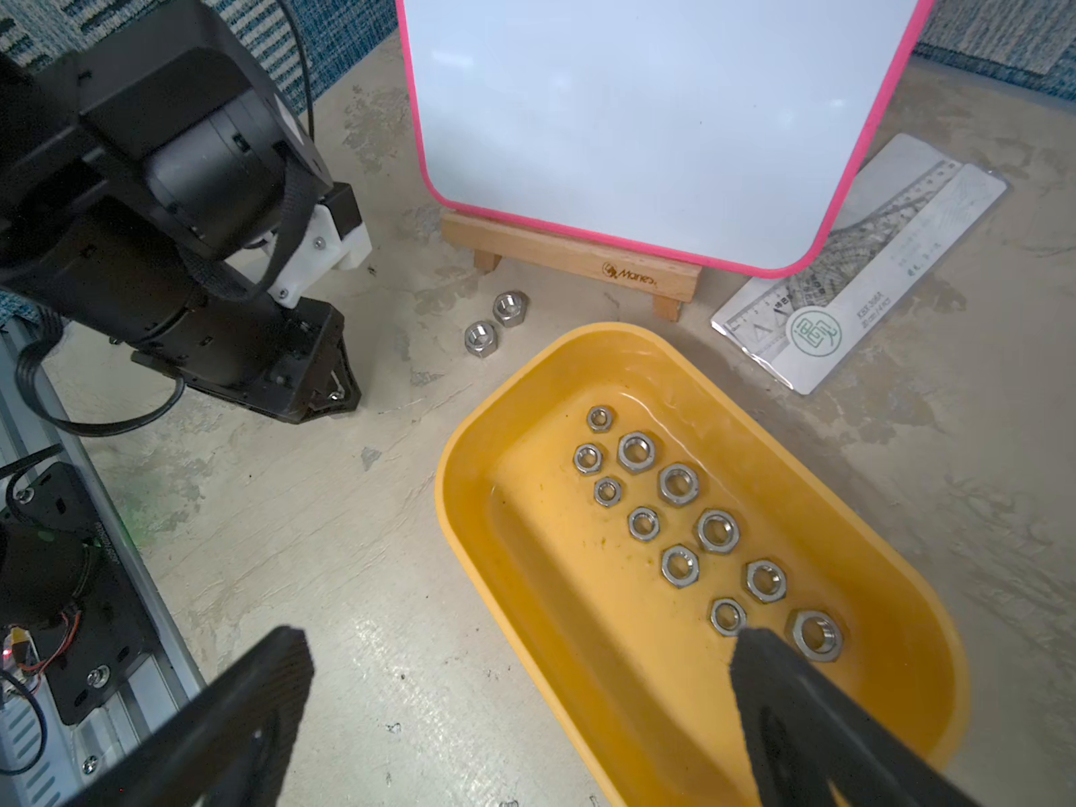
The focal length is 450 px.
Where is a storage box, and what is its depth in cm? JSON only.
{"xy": [456, 489], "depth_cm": 28.1}
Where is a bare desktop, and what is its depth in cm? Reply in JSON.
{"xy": [337, 559], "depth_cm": 32.9}
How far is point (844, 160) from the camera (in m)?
0.234
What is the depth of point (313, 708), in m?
0.295
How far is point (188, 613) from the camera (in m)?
0.335
